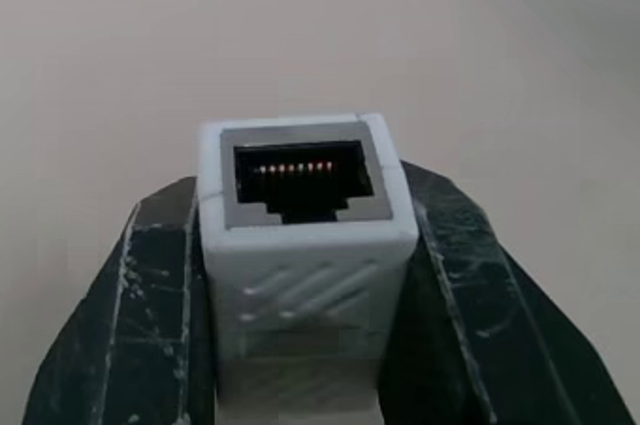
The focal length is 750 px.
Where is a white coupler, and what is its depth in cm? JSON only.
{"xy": [298, 243], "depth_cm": 6.9}
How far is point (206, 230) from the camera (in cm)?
7.1
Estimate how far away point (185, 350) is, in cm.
6.1
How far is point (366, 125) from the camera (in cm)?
8.0
